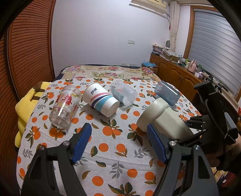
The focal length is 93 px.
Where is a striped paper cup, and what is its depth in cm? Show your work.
Location: (101, 101)
Edges: (93, 108), (108, 91)
Span in pixels = √((108 − 93)² + (108 − 91)²) = 23 px
Physical span ≈ 5.6 cm
Depth = focal length × physical span ÷ span in pixels = 93 × 5.6 ÷ 23 = 22.6 cm
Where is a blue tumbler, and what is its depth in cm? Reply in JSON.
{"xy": [167, 93], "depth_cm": 32.1}
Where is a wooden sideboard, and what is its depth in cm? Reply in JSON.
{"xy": [178, 77], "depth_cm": 140.4}
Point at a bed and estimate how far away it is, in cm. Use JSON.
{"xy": [108, 72], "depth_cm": 118.8}
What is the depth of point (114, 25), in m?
1.53
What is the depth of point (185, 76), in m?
1.24
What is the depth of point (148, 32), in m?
1.73
